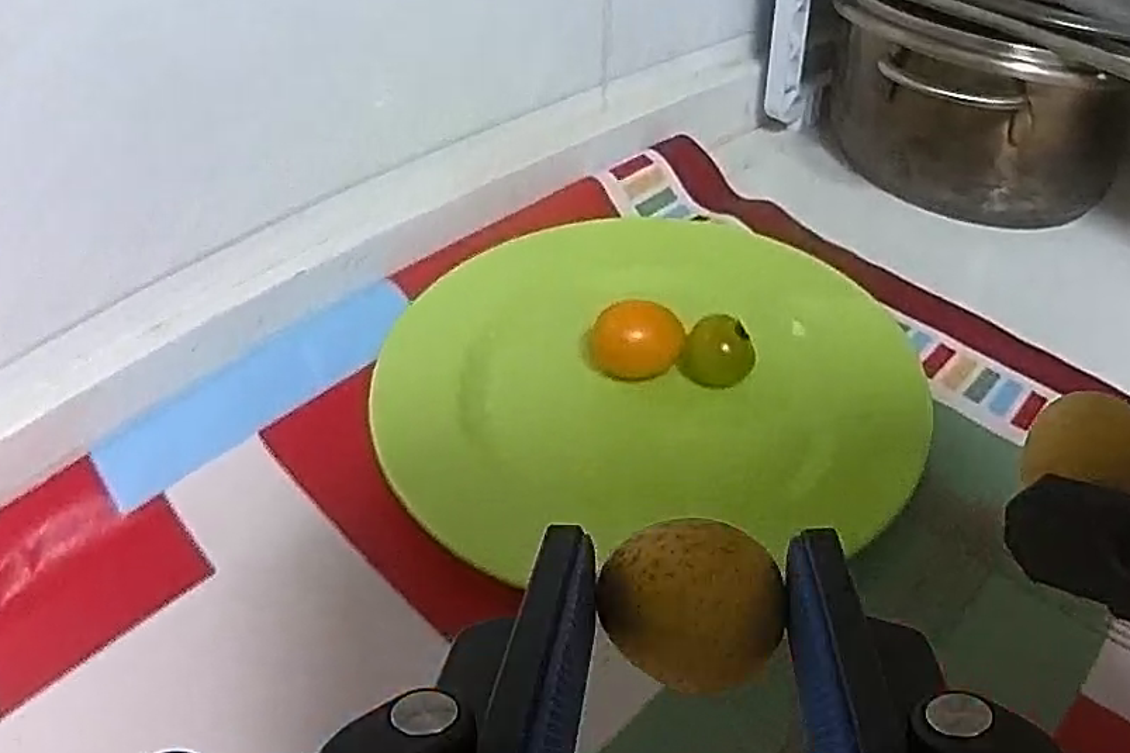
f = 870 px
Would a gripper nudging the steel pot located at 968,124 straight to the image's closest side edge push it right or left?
right
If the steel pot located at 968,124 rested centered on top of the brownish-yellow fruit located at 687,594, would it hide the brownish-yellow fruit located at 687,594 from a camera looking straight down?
yes
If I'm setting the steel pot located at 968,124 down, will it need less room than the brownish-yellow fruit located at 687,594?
no
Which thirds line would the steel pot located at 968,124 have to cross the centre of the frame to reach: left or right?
left
